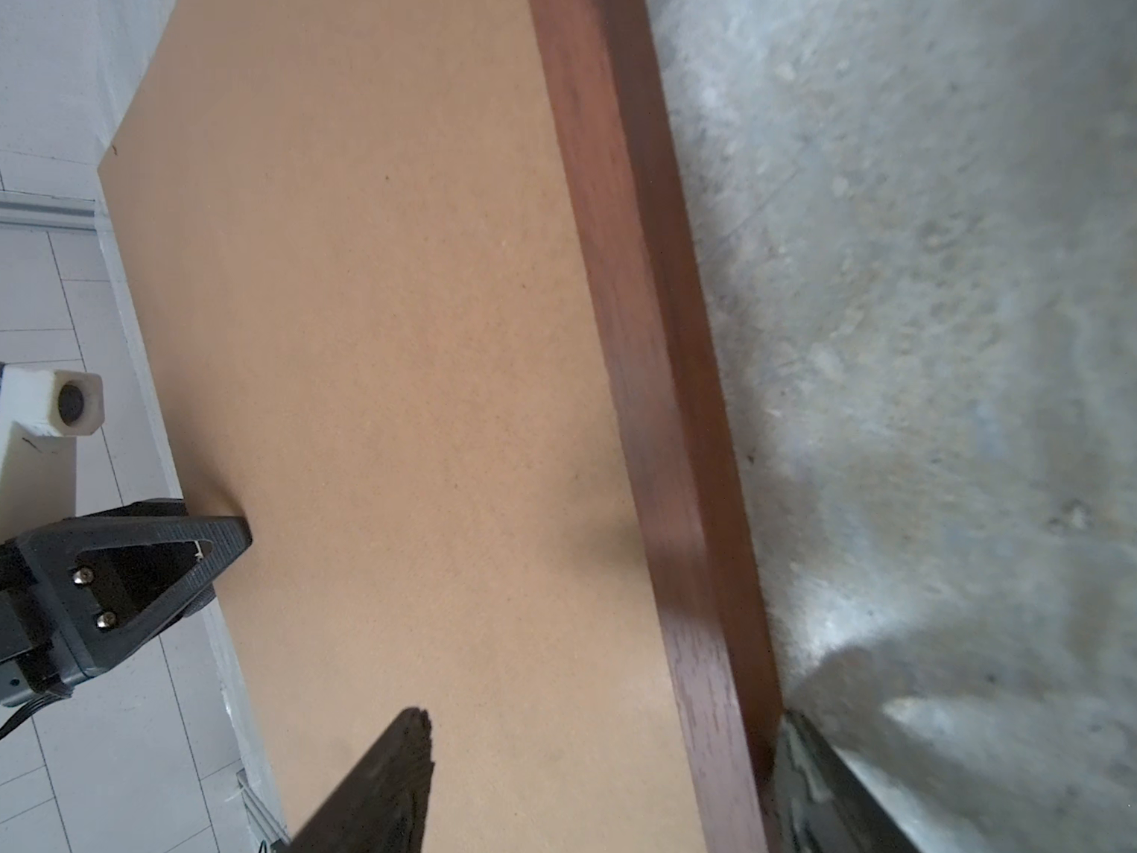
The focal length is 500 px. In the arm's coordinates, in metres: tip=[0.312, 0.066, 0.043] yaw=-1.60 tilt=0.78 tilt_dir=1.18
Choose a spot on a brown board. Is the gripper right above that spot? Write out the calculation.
Brown board: at (357, 238)
Where the gripper would land: (671, 680)
Offset right in the image: about -0.105 m
Offset up in the image: about 0.096 m
Image right, in the arm's axes = (cos(yaw), sin(yaw)) = (cos(-1.60), sin(-1.60)) = (-0.029, -1.000)
Image up, in the arm's axes = (-sin(yaw), cos(yaw)) = (1.000, -0.029)
Move = offset right * image right + offset up * image up = -0.105 * (-0.029, -1.000) + 0.096 * (1.000, -0.029) = (0.099, 0.102) m
Goal = tip + move = (0.312, 0.066) + (0.099, 0.102) = (0.411, 0.168) m
Length of the move = sqrt(0.099^2 + 0.102^2) = 0.142 m
Lined up (within 0.02 m)? 0.142 >= 0.02, so no
